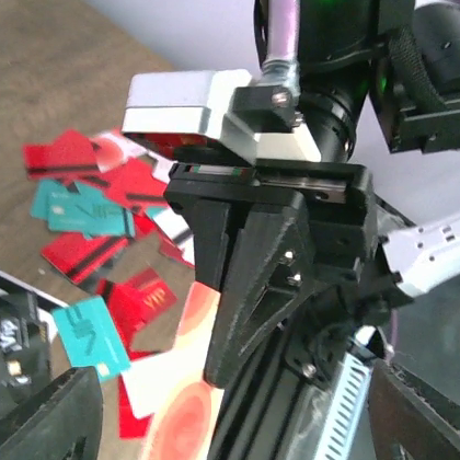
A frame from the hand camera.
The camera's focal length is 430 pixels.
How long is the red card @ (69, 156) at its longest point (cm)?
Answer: 8.7 centimetres
